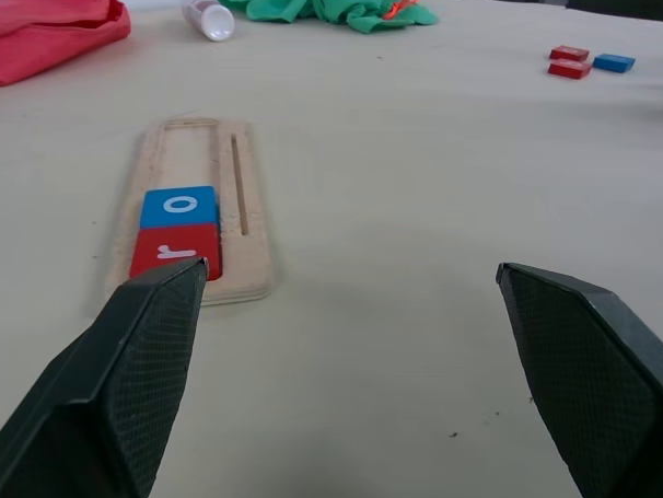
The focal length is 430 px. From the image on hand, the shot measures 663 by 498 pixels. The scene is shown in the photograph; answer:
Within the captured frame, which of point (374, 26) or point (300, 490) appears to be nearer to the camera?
point (300, 490)

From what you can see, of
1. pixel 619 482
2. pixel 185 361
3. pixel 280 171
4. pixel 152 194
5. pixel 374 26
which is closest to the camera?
pixel 619 482

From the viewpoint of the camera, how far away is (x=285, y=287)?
0.16m

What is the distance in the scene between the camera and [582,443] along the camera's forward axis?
2.76 inches

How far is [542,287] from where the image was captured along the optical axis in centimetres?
8.5

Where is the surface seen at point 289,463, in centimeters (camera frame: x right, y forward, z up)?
(-1.0, 10.1, -5.1)

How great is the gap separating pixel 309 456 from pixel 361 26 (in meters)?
0.51

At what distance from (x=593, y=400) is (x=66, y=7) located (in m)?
0.49

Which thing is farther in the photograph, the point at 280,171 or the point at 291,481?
the point at 280,171

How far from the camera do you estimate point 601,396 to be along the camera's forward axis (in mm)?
67

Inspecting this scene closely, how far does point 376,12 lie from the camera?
1.756ft

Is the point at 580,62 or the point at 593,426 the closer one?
the point at 593,426

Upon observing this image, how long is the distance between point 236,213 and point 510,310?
0.449 ft

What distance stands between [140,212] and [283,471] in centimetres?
14.7

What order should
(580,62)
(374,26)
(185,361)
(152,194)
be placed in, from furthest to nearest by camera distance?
1. (374,26)
2. (580,62)
3. (152,194)
4. (185,361)

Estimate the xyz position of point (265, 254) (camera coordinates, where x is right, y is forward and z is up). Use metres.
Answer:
(-0.027, 0.177, -0.002)

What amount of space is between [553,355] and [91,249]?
17.5cm

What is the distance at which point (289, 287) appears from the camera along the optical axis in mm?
164

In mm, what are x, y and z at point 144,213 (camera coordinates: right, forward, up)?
(-83, 189, 16)

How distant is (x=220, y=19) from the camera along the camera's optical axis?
47.2 centimetres

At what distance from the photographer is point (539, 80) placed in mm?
387

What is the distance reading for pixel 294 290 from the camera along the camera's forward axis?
0.16 m
